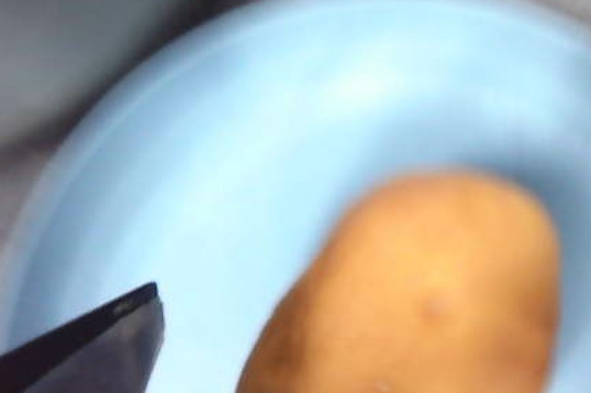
[INFO] gripper advance needed to reach the light-blue plate near (211,173) (centimetres): 6
[INFO] the light-blue plate near (211,173) horizontal side vs hand: left
